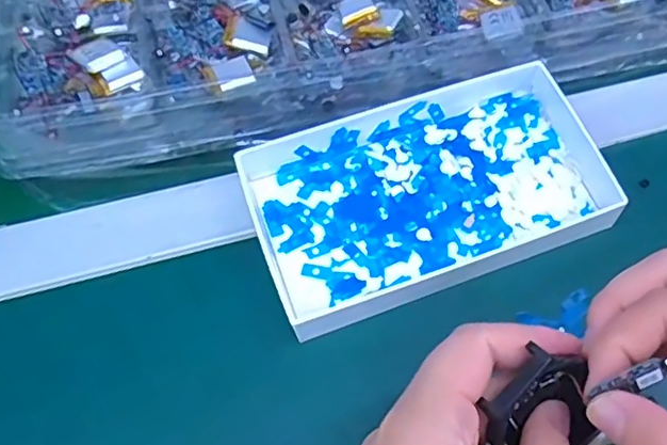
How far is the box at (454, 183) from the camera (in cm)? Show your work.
Edges: (260, 249), (587, 129)
Physical span ≈ 18.2 cm
Apparent span = √((587 - 260)² + (249 - 129)²) = 348 px
Focal length ≈ 630 px
Depth = focal length × physical span / apparent span = 630 × 18.2 / 348 = 32.9 cm
